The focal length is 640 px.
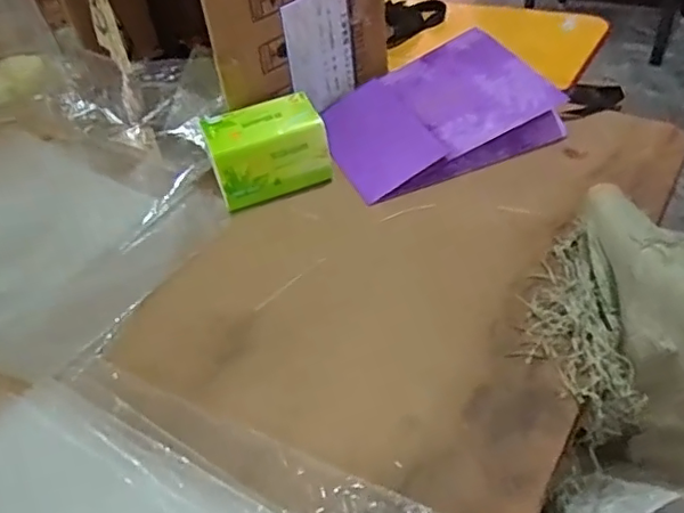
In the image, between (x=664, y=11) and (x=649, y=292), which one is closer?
(x=649, y=292)

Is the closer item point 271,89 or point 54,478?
point 54,478

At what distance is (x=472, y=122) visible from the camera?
2.450 ft

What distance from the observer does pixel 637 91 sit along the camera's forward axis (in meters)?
1.957

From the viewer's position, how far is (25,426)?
19.64 inches

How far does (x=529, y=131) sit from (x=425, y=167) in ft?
0.439

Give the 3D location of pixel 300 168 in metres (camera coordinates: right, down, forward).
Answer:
(-0.048, -0.101, 0.737)

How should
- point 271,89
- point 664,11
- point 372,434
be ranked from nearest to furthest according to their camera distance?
point 372,434, point 271,89, point 664,11

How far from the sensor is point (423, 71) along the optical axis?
0.834 metres

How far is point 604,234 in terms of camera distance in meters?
0.576

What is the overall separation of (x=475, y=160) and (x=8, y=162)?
615mm

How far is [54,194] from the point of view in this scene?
80.5cm

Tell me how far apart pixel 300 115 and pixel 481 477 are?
16.50 inches

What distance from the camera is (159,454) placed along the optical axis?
0.495m

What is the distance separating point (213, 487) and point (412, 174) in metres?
0.405

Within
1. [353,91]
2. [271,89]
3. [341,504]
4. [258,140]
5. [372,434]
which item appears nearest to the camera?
[341,504]

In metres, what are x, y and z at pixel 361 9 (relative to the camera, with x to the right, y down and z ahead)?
(0.025, -0.314, 0.820)

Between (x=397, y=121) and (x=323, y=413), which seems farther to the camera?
(x=397, y=121)

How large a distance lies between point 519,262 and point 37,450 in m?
0.448

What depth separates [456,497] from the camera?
47.6 cm

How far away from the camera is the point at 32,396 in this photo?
53.6 centimetres

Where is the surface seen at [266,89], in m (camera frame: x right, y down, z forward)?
(-0.090, -0.199, 0.768)

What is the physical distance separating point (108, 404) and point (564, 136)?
581mm
